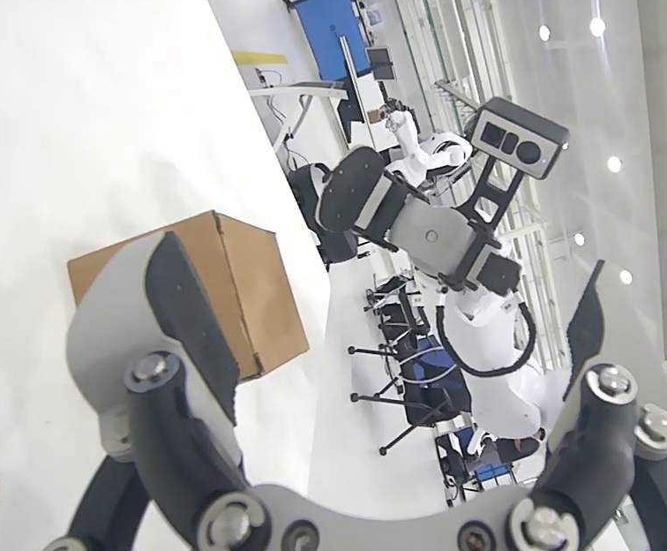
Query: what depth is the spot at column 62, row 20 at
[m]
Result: Roughly 0.271 metres from the viewpoint.
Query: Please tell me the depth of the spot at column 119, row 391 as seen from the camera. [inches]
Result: That's 3.3 inches.
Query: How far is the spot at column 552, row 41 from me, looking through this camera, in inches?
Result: Somewhere near 181.7 inches.
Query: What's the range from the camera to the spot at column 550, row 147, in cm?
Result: 27.2 centimetres, roughly.
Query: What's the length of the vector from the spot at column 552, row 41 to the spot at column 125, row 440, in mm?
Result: Close to 6009 millimetres.
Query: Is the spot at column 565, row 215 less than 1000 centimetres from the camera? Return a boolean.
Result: True
